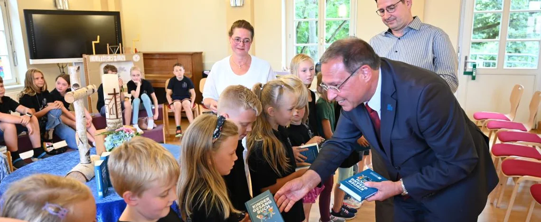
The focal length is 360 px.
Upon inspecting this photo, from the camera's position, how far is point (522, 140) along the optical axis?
3.44 metres

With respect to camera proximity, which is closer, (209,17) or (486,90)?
(486,90)

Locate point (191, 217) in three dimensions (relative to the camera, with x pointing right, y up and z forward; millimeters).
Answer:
(-297, -401, 1355)

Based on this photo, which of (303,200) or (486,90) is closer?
(303,200)

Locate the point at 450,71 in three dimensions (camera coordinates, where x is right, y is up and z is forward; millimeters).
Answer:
(1126, 246, 2254)

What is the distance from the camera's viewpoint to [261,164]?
5.71 feet

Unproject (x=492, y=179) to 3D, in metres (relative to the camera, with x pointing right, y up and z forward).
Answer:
(0.97, -0.30, 1.58)

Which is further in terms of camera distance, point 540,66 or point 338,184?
point 540,66

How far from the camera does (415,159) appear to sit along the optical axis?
4.92 feet

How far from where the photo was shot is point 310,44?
20.8 feet

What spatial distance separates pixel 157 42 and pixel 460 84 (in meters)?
5.45

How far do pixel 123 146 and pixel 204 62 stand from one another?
576 centimetres

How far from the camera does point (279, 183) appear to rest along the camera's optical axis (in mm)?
1805

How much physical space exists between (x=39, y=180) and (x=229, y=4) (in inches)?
217

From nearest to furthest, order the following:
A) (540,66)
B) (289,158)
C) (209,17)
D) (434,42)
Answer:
(289,158) < (434,42) < (540,66) < (209,17)

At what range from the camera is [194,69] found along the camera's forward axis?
643 centimetres

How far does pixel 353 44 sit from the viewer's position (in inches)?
53.9

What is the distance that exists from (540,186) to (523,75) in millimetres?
3870

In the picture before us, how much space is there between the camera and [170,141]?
5539 mm

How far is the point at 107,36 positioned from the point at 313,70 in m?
4.81

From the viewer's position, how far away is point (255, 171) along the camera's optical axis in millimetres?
1758

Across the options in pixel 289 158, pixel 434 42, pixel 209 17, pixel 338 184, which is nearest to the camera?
pixel 289 158

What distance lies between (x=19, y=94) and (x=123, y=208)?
129 inches
